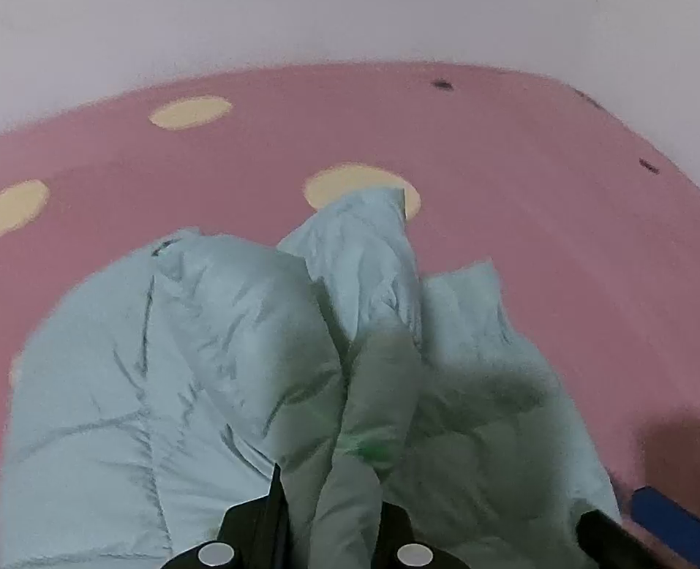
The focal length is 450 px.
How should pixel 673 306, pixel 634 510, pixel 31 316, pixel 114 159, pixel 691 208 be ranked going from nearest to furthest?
pixel 634 510
pixel 31 316
pixel 673 306
pixel 114 159
pixel 691 208

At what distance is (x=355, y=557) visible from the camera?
0.073 m

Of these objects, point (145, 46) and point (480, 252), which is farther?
point (145, 46)

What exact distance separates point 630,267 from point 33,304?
1.850 feet

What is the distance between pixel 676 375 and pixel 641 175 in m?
0.406

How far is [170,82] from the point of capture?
2.111 feet

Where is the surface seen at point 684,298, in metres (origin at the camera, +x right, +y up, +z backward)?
(0.353, 0.003, -0.384)

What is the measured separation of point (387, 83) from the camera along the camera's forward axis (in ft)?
2.178

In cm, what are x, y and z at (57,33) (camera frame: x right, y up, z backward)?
(-42.9, 41.4, -51.2)

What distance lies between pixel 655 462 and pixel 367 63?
716 millimetres

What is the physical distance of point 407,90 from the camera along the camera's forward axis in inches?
25.66

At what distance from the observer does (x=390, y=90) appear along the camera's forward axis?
64.4 centimetres

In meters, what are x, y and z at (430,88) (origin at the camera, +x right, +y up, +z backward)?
(0.129, 0.315, -0.670)

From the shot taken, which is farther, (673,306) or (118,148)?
(118,148)

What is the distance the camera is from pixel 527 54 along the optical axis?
2.540 ft

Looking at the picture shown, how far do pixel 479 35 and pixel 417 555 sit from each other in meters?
0.871

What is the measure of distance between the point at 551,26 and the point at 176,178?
773 millimetres

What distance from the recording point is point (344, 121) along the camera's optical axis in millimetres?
548

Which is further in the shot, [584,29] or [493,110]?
[584,29]

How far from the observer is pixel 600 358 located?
0.312 metres

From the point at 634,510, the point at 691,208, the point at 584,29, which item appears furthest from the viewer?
the point at 584,29

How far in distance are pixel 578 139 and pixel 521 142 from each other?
5.64 inches

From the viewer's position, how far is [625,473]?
0.242 m
